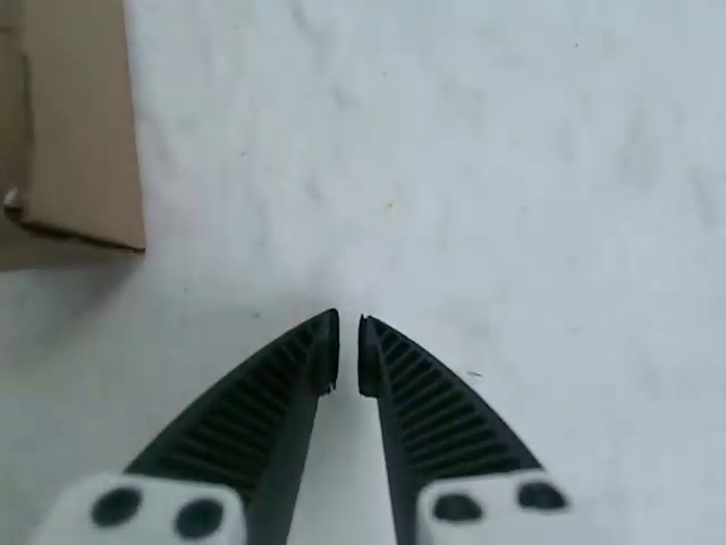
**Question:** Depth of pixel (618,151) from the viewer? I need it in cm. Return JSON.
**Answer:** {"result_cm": 18.1}

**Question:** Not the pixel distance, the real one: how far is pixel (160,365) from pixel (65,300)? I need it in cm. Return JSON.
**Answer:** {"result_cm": 3.9}

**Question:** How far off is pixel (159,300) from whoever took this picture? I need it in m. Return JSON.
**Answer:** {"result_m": 0.174}

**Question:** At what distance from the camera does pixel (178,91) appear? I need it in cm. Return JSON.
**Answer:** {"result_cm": 18.2}

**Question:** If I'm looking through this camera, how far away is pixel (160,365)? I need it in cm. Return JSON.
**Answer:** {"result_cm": 17.2}

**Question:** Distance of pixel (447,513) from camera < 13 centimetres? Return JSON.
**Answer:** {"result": true}

